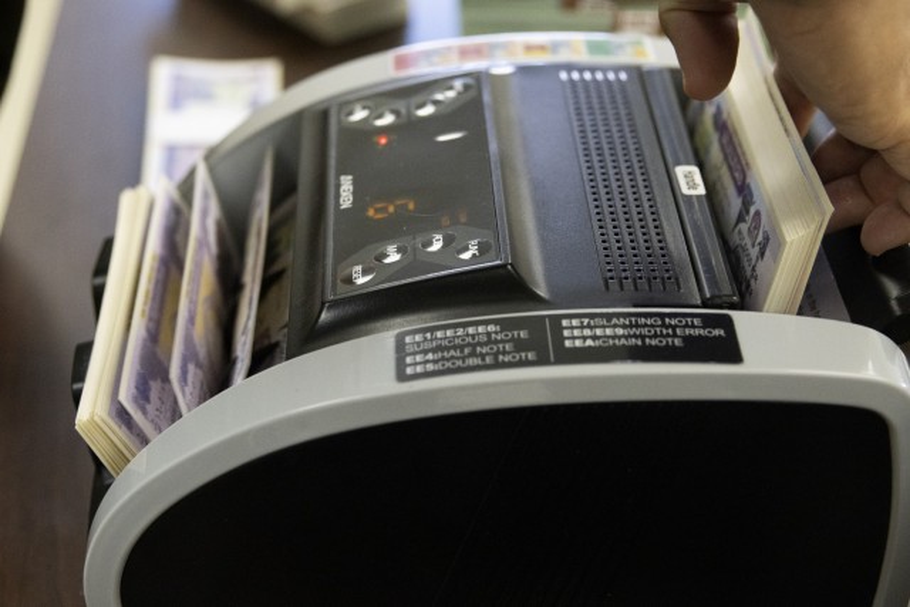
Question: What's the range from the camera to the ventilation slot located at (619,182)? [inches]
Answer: about 25.8in

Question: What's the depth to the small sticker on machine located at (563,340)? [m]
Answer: about 0.567m

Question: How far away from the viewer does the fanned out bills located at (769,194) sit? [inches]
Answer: about 24.2in

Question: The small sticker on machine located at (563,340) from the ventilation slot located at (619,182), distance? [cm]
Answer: about 11.2cm

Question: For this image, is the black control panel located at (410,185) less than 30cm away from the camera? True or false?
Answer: false

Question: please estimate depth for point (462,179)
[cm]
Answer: about 64.8cm

